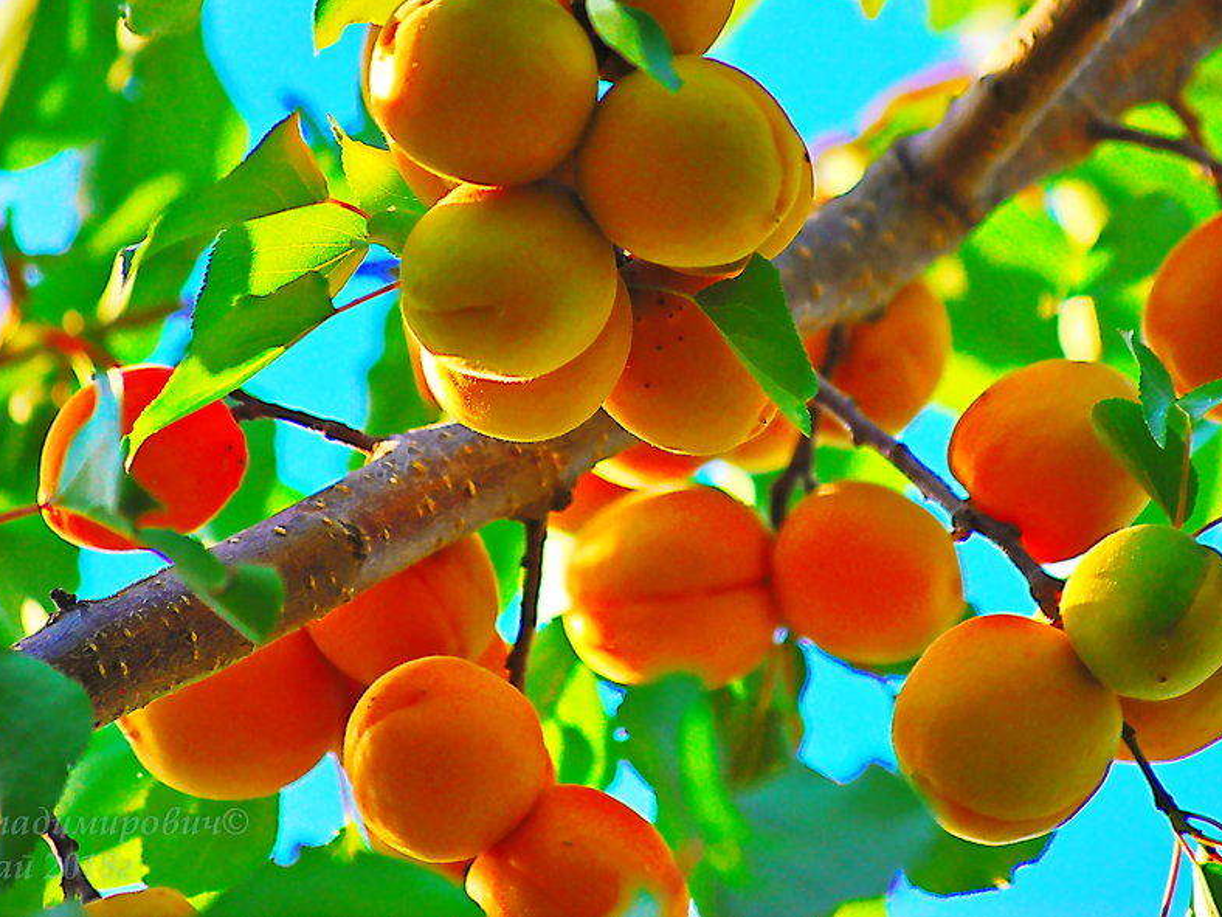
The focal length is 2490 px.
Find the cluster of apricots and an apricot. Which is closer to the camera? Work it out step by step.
Cluster of apricots: at (586, 190), depth ≈ 45.3 cm
Apricot: at (1004, 730), depth ≈ 50.3 cm
Compare the depths: 45.3 < 50.3
Answer: cluster of apricots
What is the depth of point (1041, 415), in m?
0.57
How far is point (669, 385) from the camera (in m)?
0.50
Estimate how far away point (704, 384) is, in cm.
49.5
